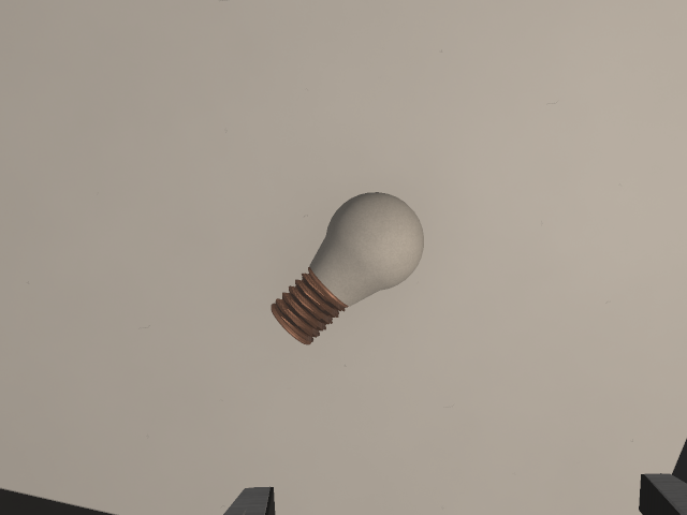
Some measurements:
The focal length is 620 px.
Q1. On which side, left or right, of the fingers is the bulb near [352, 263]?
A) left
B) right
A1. A

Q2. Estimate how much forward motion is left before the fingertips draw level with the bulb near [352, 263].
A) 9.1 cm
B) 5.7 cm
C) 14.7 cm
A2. C

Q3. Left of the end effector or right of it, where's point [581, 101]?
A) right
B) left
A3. A

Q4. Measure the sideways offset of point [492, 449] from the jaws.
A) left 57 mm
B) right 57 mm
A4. B

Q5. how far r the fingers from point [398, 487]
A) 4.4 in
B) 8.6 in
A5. B

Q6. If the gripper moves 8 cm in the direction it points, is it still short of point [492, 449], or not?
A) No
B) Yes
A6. B

